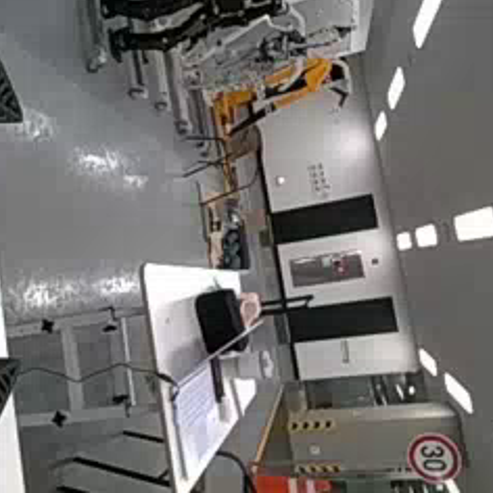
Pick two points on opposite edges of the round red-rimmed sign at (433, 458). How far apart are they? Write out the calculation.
True size ~ 46.1 cm
Edges: (408, 458), (460, 458)
Size in pixels = 460 - 408 = 52 px
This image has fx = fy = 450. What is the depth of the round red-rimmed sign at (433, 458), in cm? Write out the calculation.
Depth = focal length * true size / size in pixels = 450 * 46.1 / 52 = 398.9 cm
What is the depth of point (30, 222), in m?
1.972
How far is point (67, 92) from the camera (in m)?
2.459
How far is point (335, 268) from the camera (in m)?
9.503
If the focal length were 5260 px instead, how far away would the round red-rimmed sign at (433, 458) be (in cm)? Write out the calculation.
Depth = focal length * true size / size in pixels = 5260 * 46.1 / 52 = 4663.2 cm
